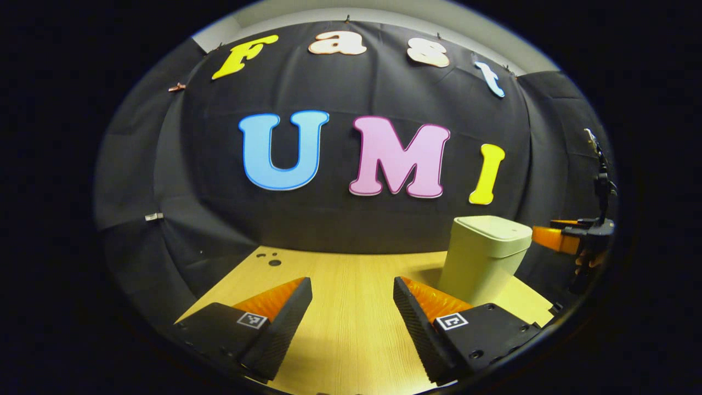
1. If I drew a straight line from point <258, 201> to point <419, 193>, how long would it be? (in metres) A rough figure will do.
Just about 0.63 m.
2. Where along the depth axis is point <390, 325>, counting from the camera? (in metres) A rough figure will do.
It's 0.35 m away.
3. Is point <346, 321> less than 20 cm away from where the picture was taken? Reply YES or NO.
NO.
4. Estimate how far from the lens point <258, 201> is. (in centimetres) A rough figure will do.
Around 63 cm.
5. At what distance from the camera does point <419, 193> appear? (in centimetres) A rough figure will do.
64 cm.
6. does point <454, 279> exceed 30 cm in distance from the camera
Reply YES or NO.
YES.
